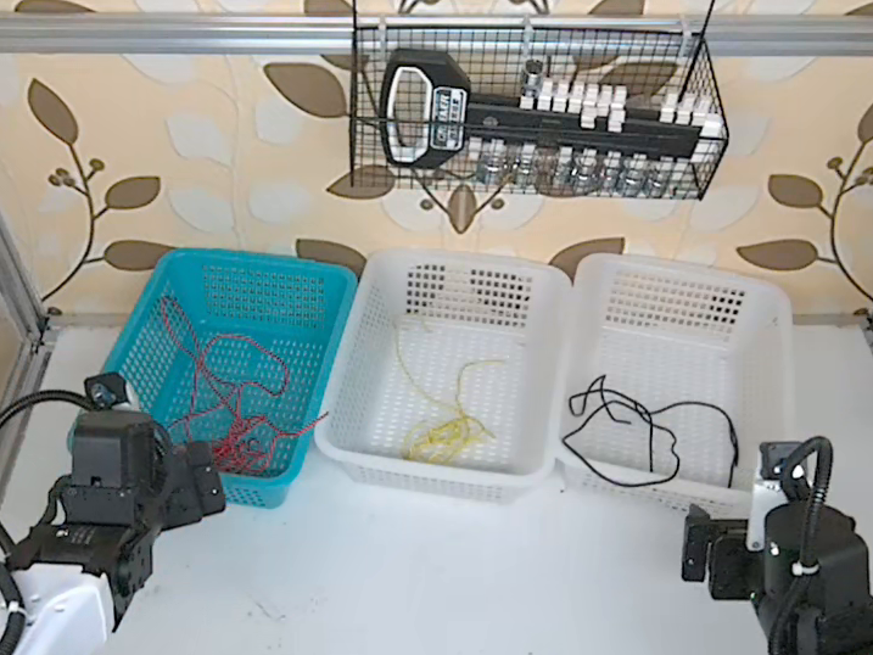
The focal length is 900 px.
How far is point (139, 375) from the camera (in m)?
1.094
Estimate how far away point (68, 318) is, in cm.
126.2
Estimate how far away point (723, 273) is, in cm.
115.7
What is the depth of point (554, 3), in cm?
92.0
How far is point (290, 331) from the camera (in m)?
1.201
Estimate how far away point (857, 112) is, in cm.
101.4
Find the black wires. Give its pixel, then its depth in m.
(653, 413), 1.103 m
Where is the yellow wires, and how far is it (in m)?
(455, 435), 1.084 m
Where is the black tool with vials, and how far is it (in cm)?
(564, 134), 83.8 cm
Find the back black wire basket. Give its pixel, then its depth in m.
(520, 89), 0.820 m
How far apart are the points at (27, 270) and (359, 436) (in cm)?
51.7
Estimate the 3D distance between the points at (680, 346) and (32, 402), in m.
0.804
